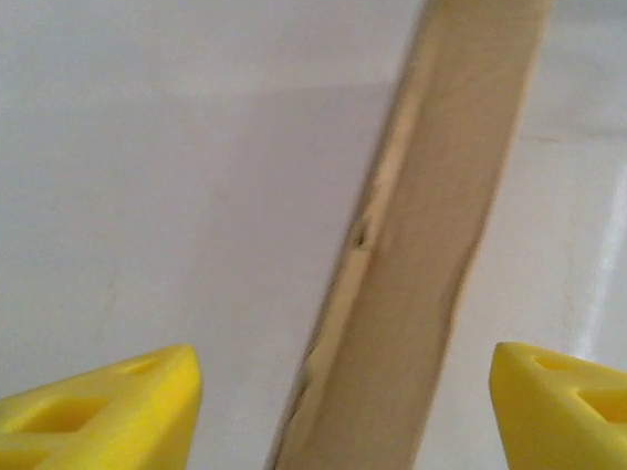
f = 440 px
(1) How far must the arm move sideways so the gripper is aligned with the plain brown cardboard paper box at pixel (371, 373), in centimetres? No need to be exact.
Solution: About 1 centimetre to the right.
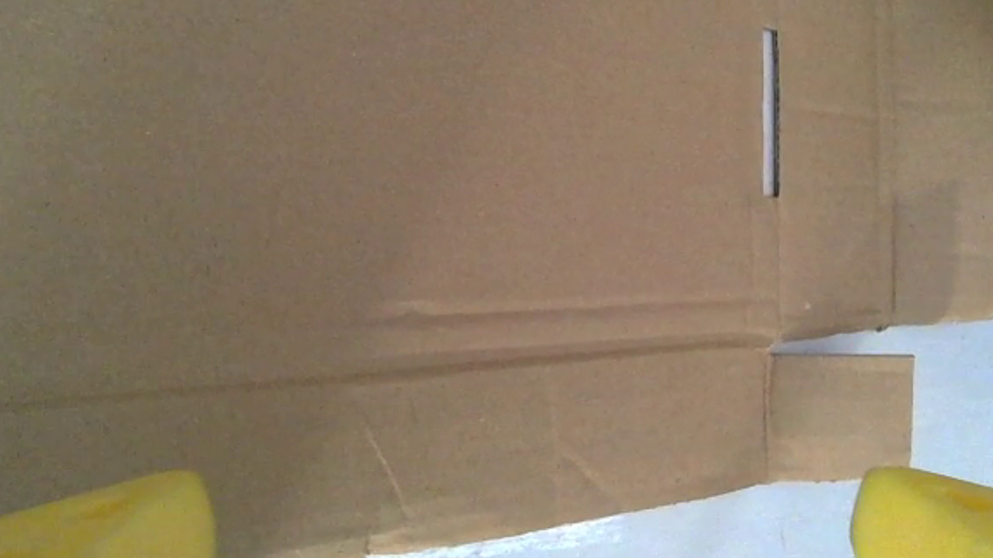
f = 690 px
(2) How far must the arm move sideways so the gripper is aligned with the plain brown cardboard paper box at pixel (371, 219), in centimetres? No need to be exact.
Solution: About 4 centimetres to the left.
